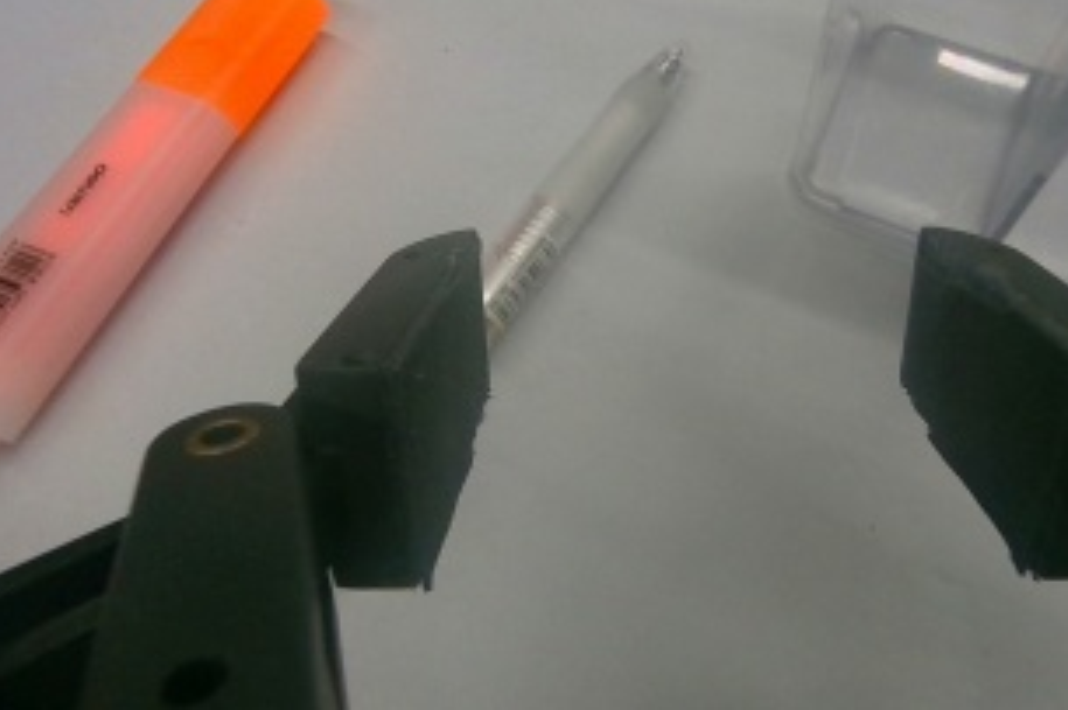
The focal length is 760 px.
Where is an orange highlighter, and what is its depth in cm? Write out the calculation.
Pixel: (113, 215)
Opposite edges: (54, 175), (153, 257)
Apparent size = √((153 − 54)² + (257 − 175)²) = 129 px
Physical size ≈ 2.5 cm
Distance from the camera = focal length × physical size ÷ apparent size = 760 × 2.5 ÷ 129 = 14.7 cm
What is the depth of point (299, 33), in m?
0.176
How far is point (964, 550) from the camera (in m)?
0.130
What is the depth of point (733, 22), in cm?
18.8
